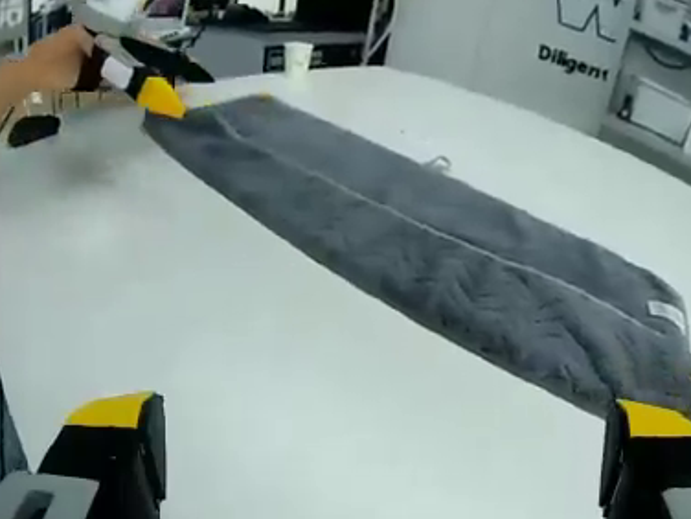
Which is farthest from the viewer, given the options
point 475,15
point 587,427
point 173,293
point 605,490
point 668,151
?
point 475,15

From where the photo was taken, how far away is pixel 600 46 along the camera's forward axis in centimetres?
184.6

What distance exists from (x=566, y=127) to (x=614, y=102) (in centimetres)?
152.2

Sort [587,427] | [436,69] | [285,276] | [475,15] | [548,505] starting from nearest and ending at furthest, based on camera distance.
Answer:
[548,505], [587,427], [285,276], [475,15], [436,69]

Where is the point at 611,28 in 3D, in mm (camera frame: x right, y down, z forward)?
(1697, -1460, 1735)

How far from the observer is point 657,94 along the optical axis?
148.3 centimetres

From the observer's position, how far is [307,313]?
0.259 m

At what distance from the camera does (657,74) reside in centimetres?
165.9

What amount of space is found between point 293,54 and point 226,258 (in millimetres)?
719

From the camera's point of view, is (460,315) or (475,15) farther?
(475,15)

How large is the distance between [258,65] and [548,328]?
2.340 meters

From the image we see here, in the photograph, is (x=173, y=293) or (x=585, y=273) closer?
(x=173, y=293)

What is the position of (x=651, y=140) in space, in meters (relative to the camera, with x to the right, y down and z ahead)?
(1.635, -0.606, 1.537)

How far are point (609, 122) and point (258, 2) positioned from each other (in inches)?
172.14

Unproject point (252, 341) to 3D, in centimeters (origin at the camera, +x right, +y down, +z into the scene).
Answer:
(-5.8, 5.1, 23.5)

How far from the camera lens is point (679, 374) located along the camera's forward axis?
205 mm

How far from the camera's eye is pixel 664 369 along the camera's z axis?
0.213 metres

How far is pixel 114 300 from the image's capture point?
0.240 m

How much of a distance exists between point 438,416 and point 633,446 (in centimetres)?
14.3

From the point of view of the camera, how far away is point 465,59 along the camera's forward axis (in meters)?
2.440

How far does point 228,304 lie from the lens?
0.840 feet

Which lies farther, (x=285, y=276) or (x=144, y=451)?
(x=285, y=276)

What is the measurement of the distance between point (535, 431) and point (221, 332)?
7.92 inches
